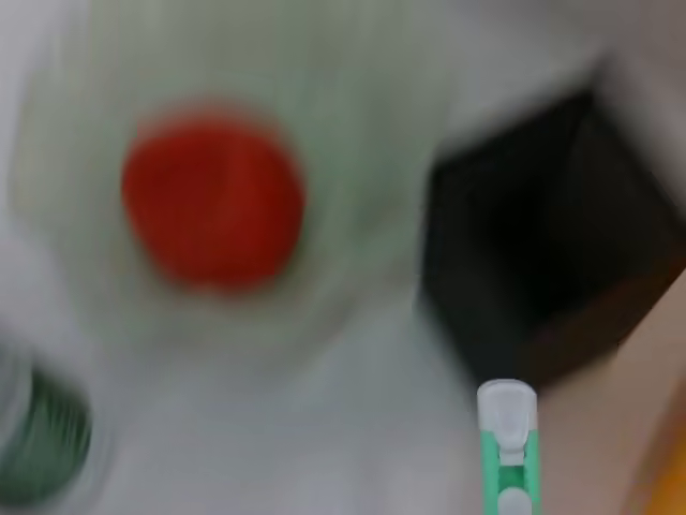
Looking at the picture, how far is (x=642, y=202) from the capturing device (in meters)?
0.228

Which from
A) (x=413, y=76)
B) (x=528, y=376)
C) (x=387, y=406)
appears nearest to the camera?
(x=528, y=376)

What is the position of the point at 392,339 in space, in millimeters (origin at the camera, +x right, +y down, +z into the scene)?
(21, 39, 315)

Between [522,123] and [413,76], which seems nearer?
[522,123]

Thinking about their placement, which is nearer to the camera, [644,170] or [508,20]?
[644,170]

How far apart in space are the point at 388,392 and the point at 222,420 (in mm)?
79

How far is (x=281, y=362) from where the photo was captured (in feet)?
1.032

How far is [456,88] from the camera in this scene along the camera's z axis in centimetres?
36.6

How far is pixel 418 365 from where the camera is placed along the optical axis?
1.014ft

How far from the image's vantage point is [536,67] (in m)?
0.370

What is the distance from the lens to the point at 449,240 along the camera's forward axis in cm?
25.9

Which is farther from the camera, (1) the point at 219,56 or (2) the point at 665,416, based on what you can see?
(1) the point at 219,56

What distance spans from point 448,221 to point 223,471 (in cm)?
15.3

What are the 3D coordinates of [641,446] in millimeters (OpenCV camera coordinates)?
(128, 82, 288)

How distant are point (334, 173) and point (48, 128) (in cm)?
13.9

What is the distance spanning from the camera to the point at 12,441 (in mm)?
235

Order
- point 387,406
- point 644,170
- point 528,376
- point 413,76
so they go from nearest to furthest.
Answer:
point 644,170
point 528,376
point 387,406
point 413,76

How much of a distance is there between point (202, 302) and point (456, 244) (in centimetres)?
14.2

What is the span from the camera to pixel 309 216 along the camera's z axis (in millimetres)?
336

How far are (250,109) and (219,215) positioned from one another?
95 millimetres

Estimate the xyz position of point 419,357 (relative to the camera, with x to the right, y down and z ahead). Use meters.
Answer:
(0.033, 0.047, 0.310)

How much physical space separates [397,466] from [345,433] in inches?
1.07

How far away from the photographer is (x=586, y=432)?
0.292 m
